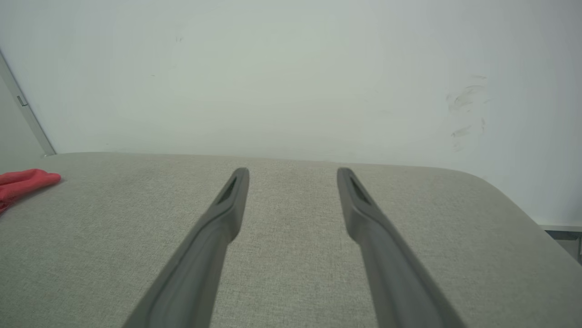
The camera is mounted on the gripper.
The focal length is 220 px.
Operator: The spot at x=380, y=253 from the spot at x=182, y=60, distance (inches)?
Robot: 27.1 in
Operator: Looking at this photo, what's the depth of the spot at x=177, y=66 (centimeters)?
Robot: 60.6 cm
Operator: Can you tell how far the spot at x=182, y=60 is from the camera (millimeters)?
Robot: 597 mm
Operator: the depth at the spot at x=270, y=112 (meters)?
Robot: 0.631 m
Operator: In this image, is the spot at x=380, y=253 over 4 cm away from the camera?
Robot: yes
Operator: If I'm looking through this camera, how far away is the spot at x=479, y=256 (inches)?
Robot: 10.4 in
